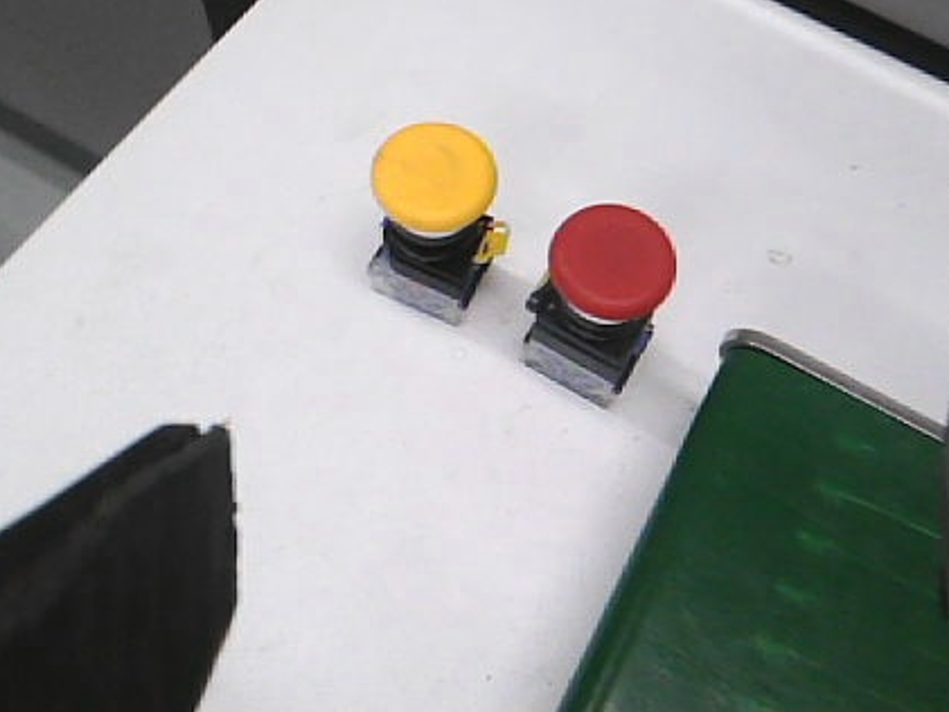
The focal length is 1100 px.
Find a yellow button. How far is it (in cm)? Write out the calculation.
Position in the image: (433, 174)
Endpoints: (373, 179), (497, 179)
Span in pixels = 497 − 373 = 124 px
True span ≈ 3.7 cm
Distance = focal length × true span / span in pixels = 1100 × 3.7 / 124 = 32.8 cm
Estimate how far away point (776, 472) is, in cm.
30.6
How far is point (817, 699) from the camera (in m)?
0.279
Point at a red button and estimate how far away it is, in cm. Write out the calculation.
Position in the image: (614, 262)
Endpoints: (548, 262), (675, 262)
Span in pixels = 675 − 548 = 127 px
True span ≈ 3.7 cm
Distance = focal length × true span / span in pixels = 1100 × 3.7 / 127 = 32.0 cm
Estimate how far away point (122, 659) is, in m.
0.089
